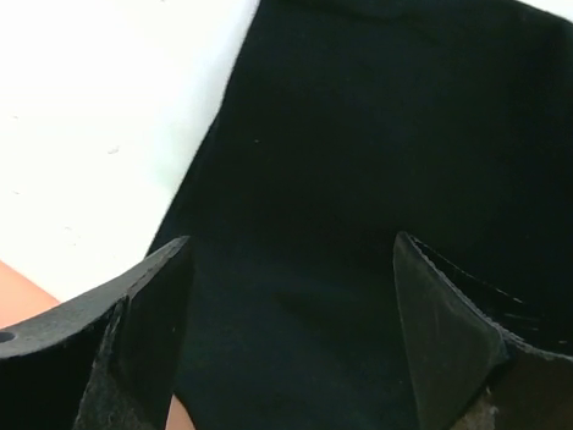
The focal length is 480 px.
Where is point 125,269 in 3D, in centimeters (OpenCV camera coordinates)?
(-6.7, 2.2, 20.2)

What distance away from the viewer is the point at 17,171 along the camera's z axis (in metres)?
0.195

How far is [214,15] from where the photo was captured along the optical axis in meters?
0.135

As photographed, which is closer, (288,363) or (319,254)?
(319,254)

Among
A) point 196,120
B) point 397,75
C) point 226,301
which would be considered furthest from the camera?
point 226,301

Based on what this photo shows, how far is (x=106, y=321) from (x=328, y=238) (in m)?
0.085

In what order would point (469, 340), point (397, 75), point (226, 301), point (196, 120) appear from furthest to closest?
point (226, 301), point (196, 120), point (397, 75), point (469, 340)

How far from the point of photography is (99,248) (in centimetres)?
20.1

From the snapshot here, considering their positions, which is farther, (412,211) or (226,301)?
(226,301)

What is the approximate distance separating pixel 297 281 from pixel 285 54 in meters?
0.077

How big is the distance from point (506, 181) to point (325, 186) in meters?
0.052

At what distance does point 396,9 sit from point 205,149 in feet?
0.244

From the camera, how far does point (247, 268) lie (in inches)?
6.77

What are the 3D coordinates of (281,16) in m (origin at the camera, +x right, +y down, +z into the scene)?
(-0.001, -0.055, 0.129)

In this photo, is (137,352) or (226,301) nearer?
(137,352)

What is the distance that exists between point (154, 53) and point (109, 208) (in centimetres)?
6.8

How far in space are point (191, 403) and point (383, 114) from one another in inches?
6.02

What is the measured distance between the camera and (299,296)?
16.9cm

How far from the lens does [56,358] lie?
0.066 meters

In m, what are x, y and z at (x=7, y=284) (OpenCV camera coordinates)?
(-0.126, 0.031, 0.221)

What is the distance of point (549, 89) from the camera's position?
0.376 ft

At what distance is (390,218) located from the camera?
0.475ft

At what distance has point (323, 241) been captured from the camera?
157mm
